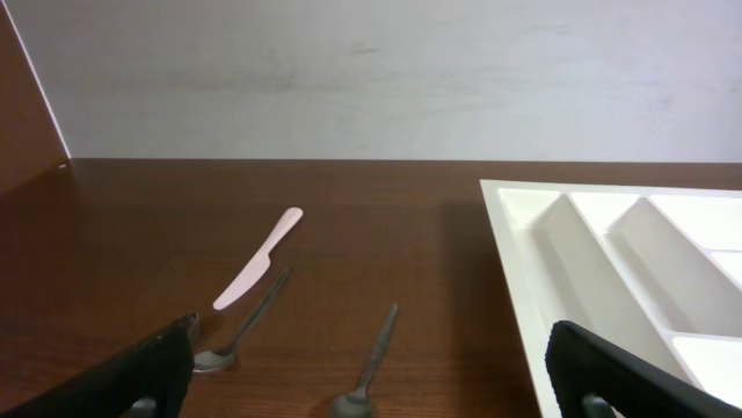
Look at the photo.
Query: Relative to the gripper, where exactly is the spoon seen at column 210, row 360: left/right, above/below, ahead/behind?
Result: 12.1cm left, 15.2cm down, 13.1cm forward
Query: Which way to the pink knife seen at column 259, row 265 from the tool tip, left or right?
Result: left
Query: Estimate how far the utensil handle seen at column 292, row 215 sits to the left or right of the gripper tips.
Result: 9.7cm left
Query: Report the distance the utensil handle seen at column 292, row 215 lies ahead of the fingertips along the gripper's heading.
Result: ~33.8cm
Query: Can you tell how far the pink knife seen at column 259, row 265 is from the camera?
Result: ~38.1cm
